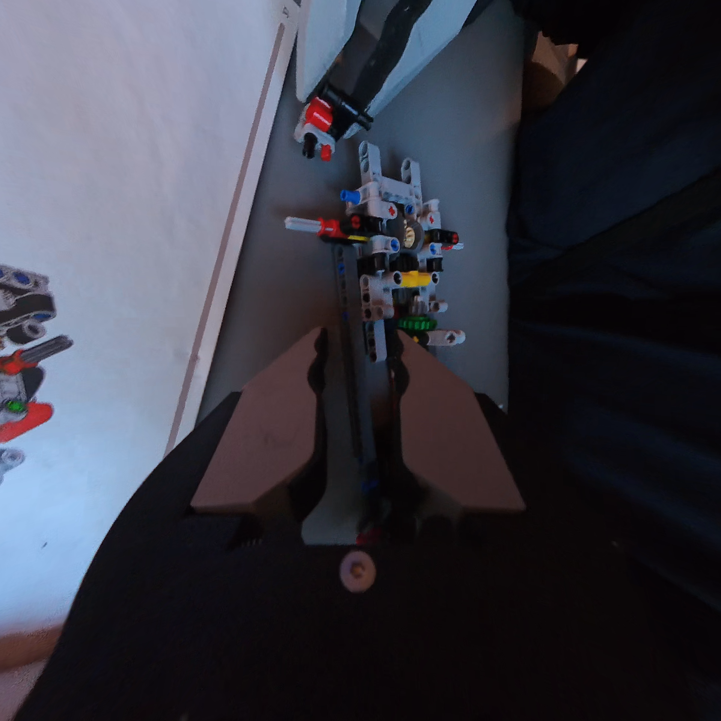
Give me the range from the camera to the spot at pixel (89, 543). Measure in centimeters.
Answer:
Estimated at 9.7 cm.
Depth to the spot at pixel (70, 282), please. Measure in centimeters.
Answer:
About 9.2 cm.
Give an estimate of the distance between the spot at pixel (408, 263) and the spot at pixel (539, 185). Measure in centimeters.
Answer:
Approximately 16.1 cm.
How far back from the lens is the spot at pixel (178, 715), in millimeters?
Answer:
I'd estimate 37 mm.
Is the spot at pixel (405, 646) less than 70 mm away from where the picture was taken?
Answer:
Yes.
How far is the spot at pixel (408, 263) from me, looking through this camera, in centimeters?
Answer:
16.1 cm, roughly.
